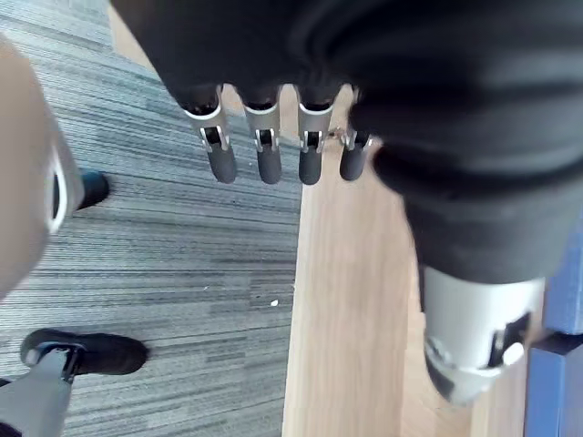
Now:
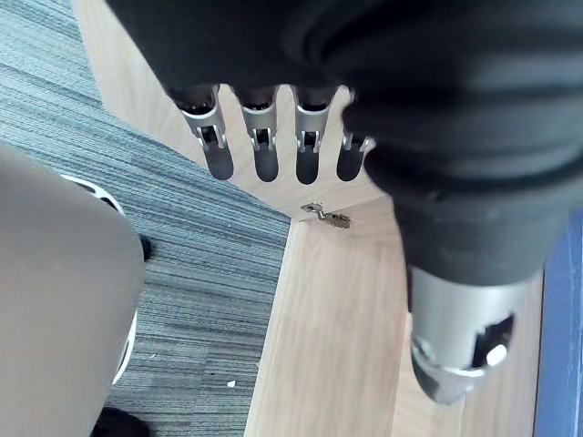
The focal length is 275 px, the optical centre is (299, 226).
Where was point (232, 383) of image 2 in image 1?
[275, 302]
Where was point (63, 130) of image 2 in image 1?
[72, 80]
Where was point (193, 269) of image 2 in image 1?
[225, 208]
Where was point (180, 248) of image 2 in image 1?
[209, 190]
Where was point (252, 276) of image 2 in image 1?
[279, 210]
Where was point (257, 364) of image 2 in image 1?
[293, 287]
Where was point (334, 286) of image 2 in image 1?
[353, 210]
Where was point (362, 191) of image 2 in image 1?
hidden
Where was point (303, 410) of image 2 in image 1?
[338, 315]
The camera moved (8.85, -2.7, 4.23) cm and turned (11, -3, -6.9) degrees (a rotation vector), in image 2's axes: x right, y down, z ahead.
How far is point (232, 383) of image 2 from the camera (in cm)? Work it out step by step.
Match in image 1: (275, 302)
Lens distortion: small
Without the rotation = (275, 302) rotated by (-11, 3, 6.9) degrees = (275, 359)
Shift in x = 275 - 232 = 43 px
Pixels from centre = 275 - 299 = -24 px
Depth = (focal length · move right - pixels from centre · move ahead) / shift = (275 · 8.85 - (-24) · 4.23) / 43 = (2433.75 - (-101.52)) / 43 = 2535.27 / 43 = 59.0 cm
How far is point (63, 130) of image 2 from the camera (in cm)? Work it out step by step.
Match in image 1: (72, 80)
Lens distortion: small
Without the rotation = (72, 80) rotated by (-11, 3, 6.9) degrees = (126, 124)
Shift in x = 126 - 63 = 63 px
Pixels from centre = 126 - 299 = -173 px
Depth = (focal length · move right - pixels from centre · move ahead) / shift = (275 · 8.85 - (-173) · 4.23) / 63 = (2433.75 - (-731.79)) / 63 = 3165.54 / 63 = 50.2 cm
